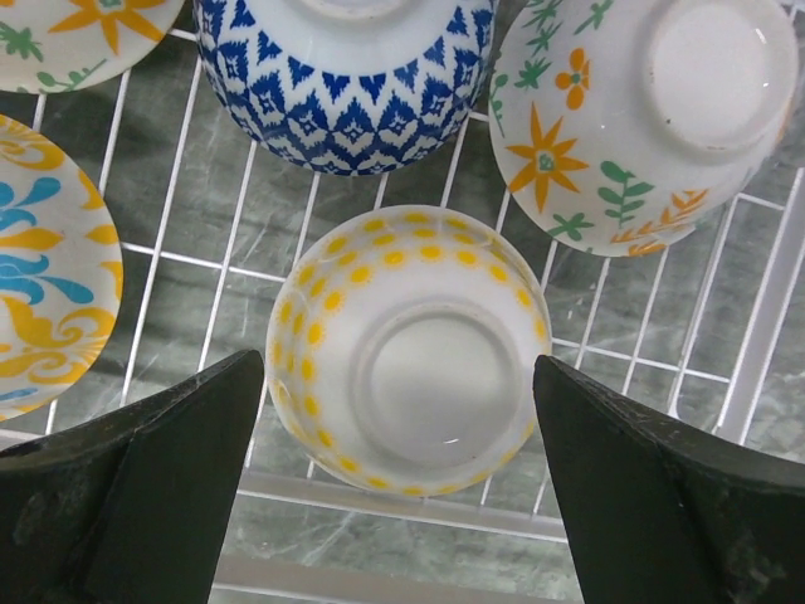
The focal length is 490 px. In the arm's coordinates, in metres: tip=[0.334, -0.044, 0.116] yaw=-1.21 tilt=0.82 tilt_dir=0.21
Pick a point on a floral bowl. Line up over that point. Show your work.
Floral bowl: at (59, 246)
Spot straight below the gripper: (404, 366)
Error right in the picture ≈ -0.113 m
Error up in the picture ≈ 0.038 m
Picture right, in the arm's axes = (cos(yaw), sin(yaw)) = (cos(-1.21), sin(-1.21)) = (0.353, -0.936)
Picture up, in the arm's axes = (-sin(yaw), cos(yaw)) = (0.936, 0.353)
Move = error right × picture right + error up × picture up = -0.113 × (0.353, -0.936) + 0.038 × (0.936, 0.353) = (-0.004, 0.119) m
New position = tip + move = (0.334, -0.044) + (-0.004, 0.119) = (0.330, 0.075) m
Length of the move = √((-0.004)² + 0.119²) = 0.119 m
Lined up already (within 0.02 m)? 0.119 ≥ 0.02, so no
